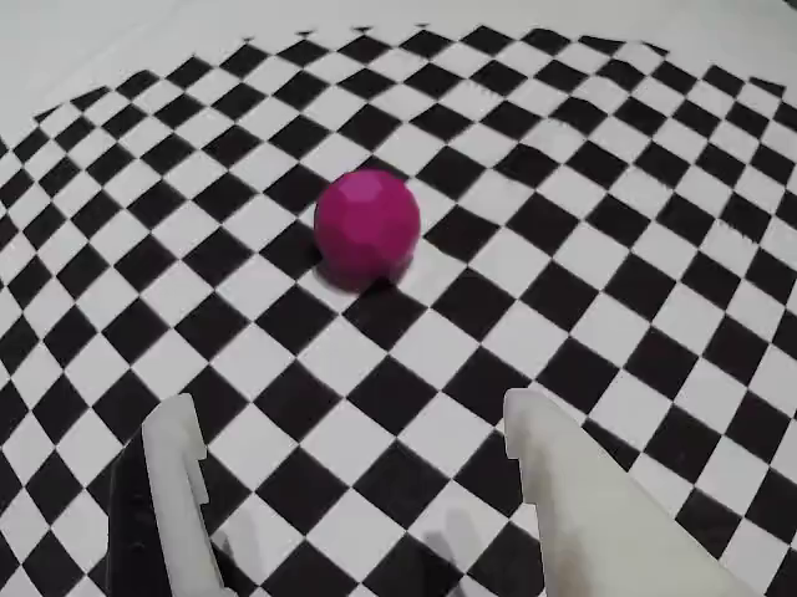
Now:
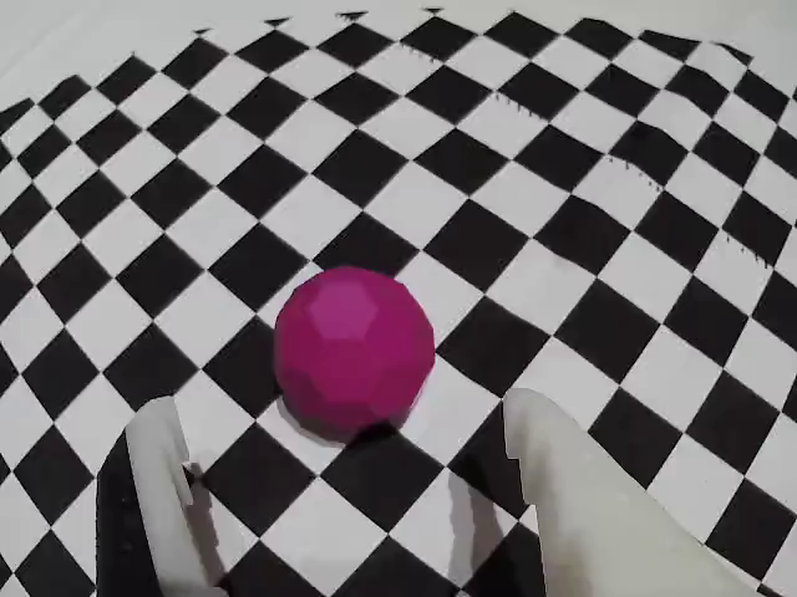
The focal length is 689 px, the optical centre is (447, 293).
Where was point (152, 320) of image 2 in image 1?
[220, 224]
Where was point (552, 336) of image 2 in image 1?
[504, 226]
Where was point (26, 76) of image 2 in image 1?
[97, 72]
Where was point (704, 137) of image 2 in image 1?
[622, 106]
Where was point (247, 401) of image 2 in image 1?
[290, 270]
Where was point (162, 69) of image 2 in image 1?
[219, 65]
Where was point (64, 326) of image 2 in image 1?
[150, 232]
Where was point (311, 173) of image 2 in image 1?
[336, 131]
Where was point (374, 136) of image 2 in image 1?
[379, 108]
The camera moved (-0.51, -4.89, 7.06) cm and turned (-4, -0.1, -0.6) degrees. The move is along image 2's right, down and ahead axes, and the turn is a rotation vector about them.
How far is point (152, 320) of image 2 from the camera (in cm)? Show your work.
Match in image 1: (220, 224)
Lens distortion: too large to triangulate
Depth ≈ 16.1 cm
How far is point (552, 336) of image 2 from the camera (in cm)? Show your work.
Match in image 1: (504, 226)
Lens distortion: small
Without the rotation = (504, 226) rotated by (4, 0.1, 0.6) degrees = (507, 178)
Disparity in y = 178 − 336 = -158 px
Pixels from centre = 178 − 293 = -115 px
Depth = (focal length × move down − pixels from centre × move ahead) / disparity = (689 × (-4.89) − (-115) × 7.06) / (-158) = (-3369.21 − (-811.9)) / (-158) = -2557.31 / (-158) = 16.2 cm
